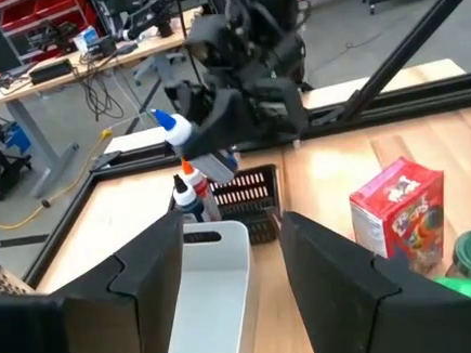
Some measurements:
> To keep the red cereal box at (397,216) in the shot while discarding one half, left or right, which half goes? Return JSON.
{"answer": "left"}
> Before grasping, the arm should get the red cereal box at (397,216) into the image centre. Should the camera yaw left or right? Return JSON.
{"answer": "right"}
